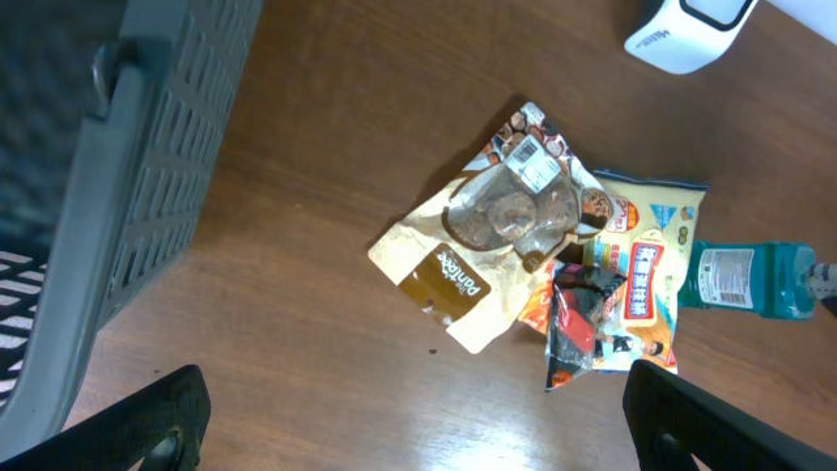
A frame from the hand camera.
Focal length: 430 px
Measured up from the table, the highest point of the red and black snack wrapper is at 49 mm.
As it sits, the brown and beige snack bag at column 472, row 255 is 36 mm tall.
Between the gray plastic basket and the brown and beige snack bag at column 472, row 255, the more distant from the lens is the brown and beige snack bag.
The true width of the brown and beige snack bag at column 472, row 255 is 129 mm.
